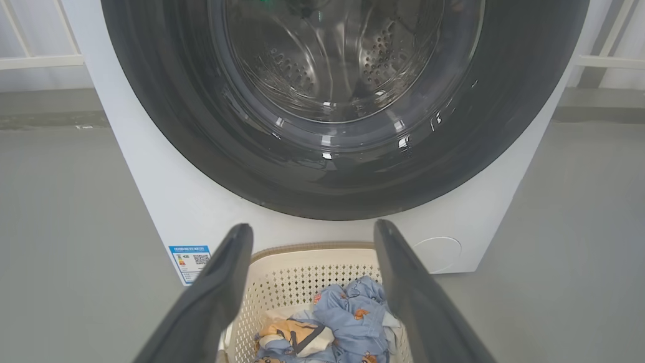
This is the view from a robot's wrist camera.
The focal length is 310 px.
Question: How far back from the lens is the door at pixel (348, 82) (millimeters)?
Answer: 414mm

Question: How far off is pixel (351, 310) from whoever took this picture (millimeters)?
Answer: 508mm

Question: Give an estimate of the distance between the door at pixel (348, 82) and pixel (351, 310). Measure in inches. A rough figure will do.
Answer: 14in

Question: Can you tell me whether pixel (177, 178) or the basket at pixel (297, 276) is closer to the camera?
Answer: pixel (177, 178)

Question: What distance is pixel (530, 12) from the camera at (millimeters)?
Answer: 298mm

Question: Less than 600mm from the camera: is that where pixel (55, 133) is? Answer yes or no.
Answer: no

